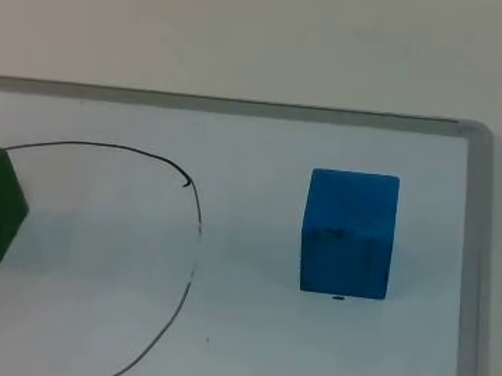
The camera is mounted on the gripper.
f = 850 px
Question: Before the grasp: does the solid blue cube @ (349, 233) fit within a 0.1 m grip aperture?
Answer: Yes

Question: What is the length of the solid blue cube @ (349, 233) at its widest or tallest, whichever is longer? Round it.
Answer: 0.07 m

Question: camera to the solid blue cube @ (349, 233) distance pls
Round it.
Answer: 0.44 m

